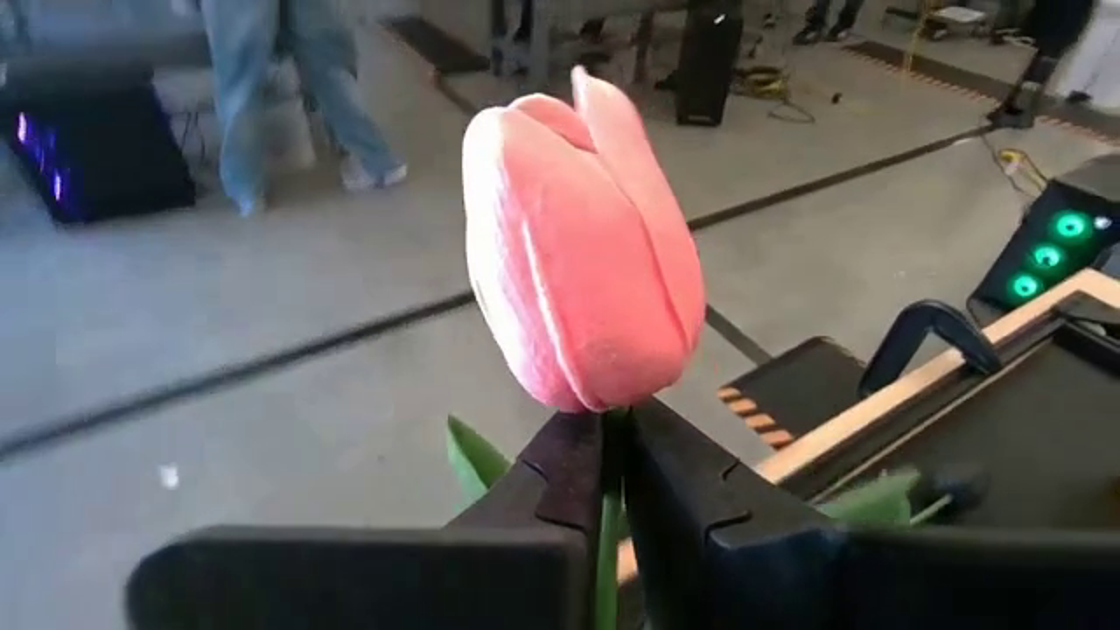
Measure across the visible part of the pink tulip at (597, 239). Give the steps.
True span ~ 3.6 cm
Endpoints: (476, 293), (676, 204)
Span in the image = sqrt((676 - 476)**2 + (293 - 204)**2) = 219 px
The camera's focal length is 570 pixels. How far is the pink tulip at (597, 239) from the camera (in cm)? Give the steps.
Distance from the camera = focal length * true span / span in the image = 570 * 3.6 / 219 = 9.4 cm
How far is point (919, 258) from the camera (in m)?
2.265
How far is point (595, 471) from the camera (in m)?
0.072
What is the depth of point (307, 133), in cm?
276.4
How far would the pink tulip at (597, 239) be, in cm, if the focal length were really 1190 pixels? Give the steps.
Distance from the camera = focal length * true span / span in the image = 1190 * 3.6 / 219 = 19.6 cm
